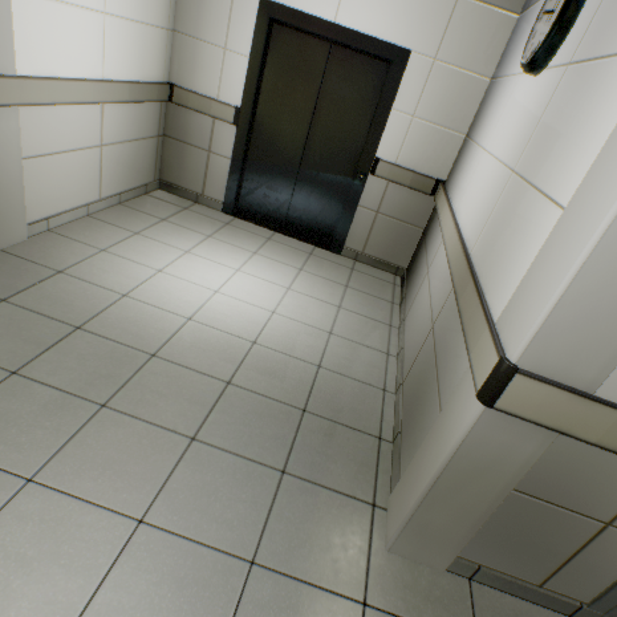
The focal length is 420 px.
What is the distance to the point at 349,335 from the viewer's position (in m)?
3.55

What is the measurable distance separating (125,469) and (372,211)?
12.2 feet

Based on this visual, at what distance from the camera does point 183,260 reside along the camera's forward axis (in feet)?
12.6

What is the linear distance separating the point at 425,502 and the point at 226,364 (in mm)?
1536

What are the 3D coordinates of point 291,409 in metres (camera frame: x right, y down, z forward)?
(-0.10, 0.63, 2.59)

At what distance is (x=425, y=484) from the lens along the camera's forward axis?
1.74 metres

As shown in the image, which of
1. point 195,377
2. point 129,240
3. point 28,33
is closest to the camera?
point 195,377

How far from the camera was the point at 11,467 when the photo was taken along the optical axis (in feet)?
5.96

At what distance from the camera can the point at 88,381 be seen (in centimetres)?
234

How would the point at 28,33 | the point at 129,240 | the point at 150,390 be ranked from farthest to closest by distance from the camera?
the point at 129,240 > the point at 28,33 > the point at 150,390

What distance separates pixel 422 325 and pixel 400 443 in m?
0.93

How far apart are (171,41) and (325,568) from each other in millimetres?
4900

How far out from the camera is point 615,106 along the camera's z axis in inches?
55.4

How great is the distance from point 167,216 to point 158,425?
9.57 ft

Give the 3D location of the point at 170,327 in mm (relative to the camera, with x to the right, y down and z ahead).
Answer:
(-951, 139, 2965)

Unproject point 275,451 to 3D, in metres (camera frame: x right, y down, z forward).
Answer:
(-0.18, 0.78, 2.27)

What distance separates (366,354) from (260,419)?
121cm

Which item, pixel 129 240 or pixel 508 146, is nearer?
pixel 508 146

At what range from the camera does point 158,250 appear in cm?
389

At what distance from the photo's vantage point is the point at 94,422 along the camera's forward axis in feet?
6.97

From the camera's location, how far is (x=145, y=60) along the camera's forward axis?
4.18 m

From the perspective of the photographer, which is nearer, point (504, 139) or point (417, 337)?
point (504, 139)

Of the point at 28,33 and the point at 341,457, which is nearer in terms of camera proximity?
the point at 341,457
